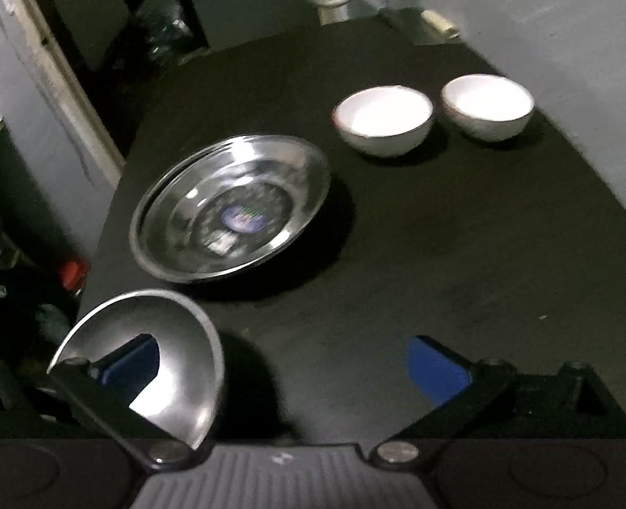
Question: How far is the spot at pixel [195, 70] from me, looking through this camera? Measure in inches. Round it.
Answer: The camera is 23 inches from the spot at pixel [195, 70].

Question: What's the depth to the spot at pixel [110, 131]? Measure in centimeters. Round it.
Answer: It's 103 centimeters away.

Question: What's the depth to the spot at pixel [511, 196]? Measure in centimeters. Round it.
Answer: Roughly 29 centimeters from the viewpoint.

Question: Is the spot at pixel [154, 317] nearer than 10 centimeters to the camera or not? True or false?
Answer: false

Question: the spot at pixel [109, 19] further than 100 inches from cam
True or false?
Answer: false

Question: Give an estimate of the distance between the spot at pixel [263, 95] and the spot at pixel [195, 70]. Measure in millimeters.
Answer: Estimated: 205 millimeters.

